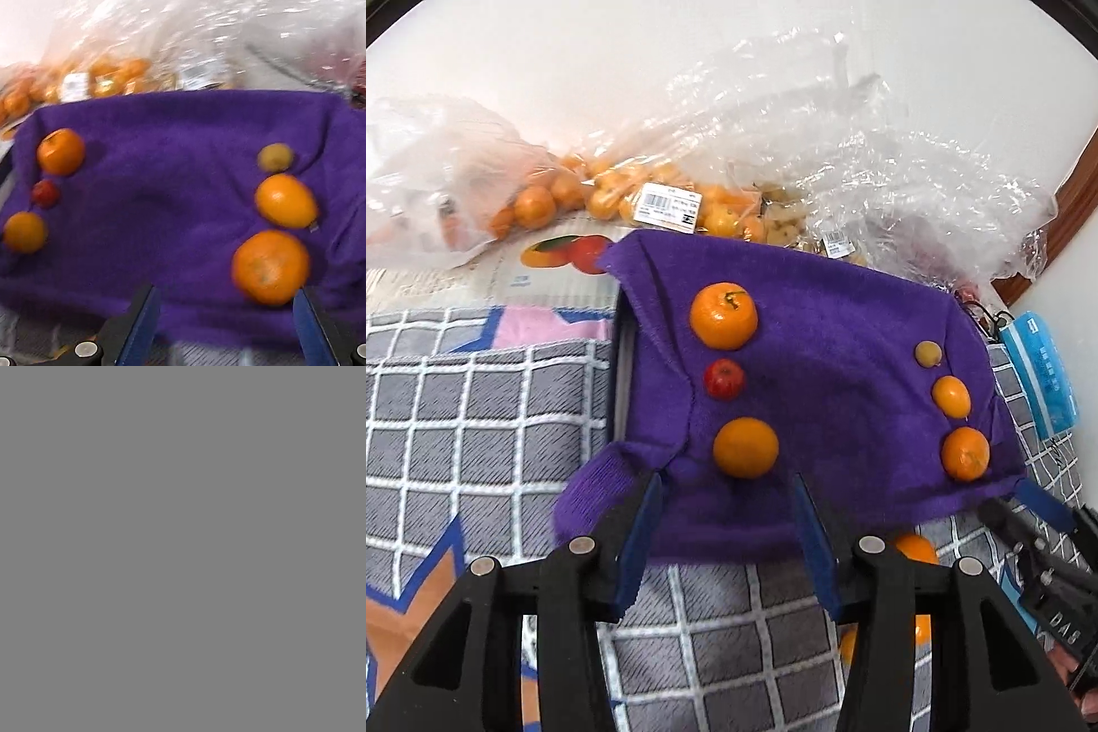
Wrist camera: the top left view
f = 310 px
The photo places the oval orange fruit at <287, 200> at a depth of 19.4 cm.
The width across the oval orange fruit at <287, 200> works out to 4.3 cm.
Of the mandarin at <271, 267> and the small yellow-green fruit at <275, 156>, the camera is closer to the mandarin.
